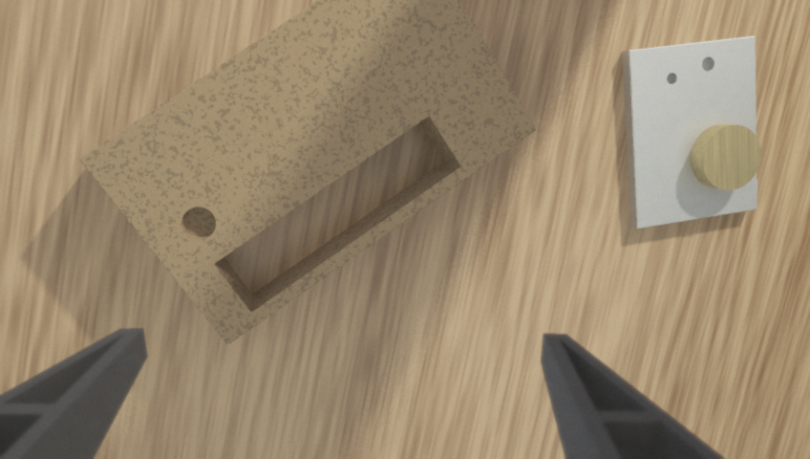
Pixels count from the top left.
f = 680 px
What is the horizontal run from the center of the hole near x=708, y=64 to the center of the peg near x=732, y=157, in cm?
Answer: 5.4 centimetres
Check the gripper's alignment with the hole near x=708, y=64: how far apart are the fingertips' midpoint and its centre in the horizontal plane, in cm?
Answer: 24.8 centimetres
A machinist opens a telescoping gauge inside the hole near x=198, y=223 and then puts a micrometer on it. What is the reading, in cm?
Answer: 1.6 centimetres
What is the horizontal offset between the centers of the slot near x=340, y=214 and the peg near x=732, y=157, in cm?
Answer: 23.0 centimetres
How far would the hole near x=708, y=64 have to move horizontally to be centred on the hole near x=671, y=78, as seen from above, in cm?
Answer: 2.4 centimetres
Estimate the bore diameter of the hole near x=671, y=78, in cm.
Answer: 0.6 centimetres
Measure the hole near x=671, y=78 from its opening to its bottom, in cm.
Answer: 0.5 centimetres
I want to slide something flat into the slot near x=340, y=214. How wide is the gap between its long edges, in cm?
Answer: 3.1 centimetres
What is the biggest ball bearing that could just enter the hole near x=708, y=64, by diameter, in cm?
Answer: 0.8 centimetres
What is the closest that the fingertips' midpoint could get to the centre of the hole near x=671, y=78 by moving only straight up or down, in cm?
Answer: 22.4 centimetres
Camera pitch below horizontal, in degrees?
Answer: 75 deg
